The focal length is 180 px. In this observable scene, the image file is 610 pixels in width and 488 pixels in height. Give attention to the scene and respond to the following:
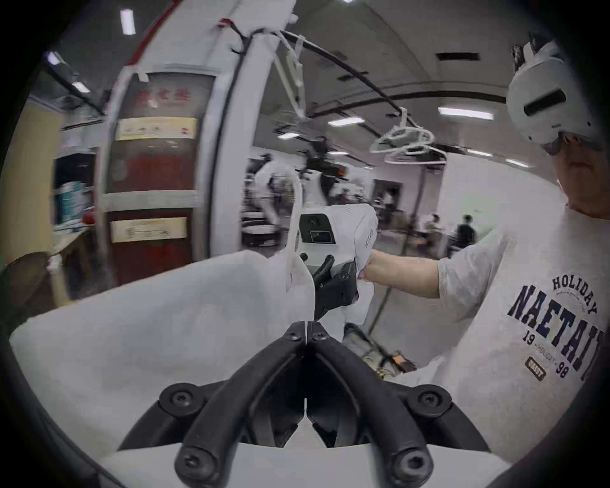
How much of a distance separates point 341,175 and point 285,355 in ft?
3.576

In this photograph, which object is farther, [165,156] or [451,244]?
[451,244]

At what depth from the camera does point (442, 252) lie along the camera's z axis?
3.468 meters

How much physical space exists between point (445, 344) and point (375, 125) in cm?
632.6

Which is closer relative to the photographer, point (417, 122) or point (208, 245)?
point (208, 245)

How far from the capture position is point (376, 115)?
14.447 feet

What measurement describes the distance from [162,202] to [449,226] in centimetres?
507.5

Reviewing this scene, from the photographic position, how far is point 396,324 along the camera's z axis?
184.2 centimetres

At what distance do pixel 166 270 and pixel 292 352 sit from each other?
1.162 m

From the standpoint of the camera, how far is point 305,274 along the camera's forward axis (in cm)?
14.6

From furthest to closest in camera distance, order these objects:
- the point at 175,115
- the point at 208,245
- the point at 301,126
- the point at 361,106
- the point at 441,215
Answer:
the point at 301,126 → the point at 361,106 → the point at 441,215 → the point at 208,245 → the point at 175,115

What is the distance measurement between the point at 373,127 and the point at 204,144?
248.01 inches

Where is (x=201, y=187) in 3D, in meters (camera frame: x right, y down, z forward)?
(-0.573, -0.317, 0.867)

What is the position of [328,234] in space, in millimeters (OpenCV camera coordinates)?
(26, -12, 202)

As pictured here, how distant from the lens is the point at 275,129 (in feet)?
19.583

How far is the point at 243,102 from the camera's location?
981 mm

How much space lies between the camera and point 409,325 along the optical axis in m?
1.792

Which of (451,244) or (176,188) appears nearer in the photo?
(176,188)

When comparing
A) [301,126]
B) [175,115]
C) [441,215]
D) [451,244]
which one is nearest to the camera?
[175,115]

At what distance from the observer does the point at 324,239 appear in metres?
0.208

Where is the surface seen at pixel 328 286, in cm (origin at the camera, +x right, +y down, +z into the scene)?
(2.2, 3.9, 16.8)

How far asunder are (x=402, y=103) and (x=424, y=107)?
0.619 meters

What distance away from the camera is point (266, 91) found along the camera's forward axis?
4343 millimetres
